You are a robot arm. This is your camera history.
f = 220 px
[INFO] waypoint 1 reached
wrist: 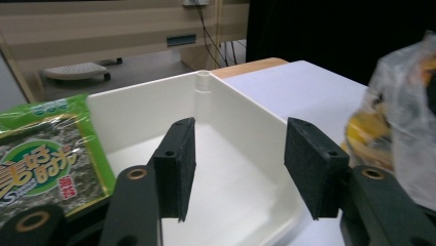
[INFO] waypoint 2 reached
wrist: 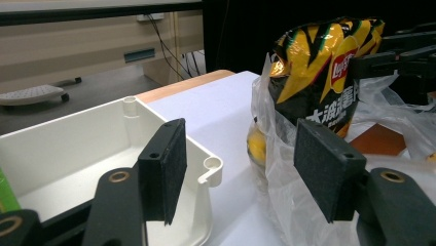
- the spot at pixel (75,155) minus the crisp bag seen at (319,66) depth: 9 centimetres.
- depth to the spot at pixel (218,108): 45 centimetres.
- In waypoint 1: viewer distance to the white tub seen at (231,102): 28 centimetres.
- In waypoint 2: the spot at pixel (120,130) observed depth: 33 centimetres.
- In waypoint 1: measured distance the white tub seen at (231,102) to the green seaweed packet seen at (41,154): 20 centimetres.
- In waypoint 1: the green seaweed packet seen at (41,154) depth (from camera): 20 centimetres.
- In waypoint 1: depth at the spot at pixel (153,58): 213 centimetres.
